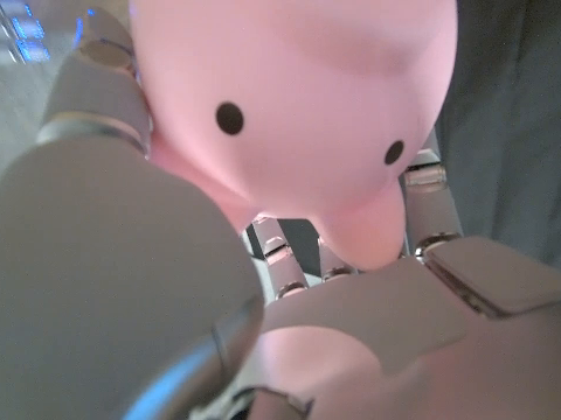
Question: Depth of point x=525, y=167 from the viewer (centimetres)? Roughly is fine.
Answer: 42 cm.

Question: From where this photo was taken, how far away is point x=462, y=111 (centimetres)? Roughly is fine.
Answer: 45 cm.

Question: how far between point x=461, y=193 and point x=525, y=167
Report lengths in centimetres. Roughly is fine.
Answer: 11 cm.

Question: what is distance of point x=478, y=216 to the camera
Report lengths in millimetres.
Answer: 501 mm.

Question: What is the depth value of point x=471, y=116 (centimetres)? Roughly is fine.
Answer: 45 cm.

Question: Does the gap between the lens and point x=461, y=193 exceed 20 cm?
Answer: Yes.

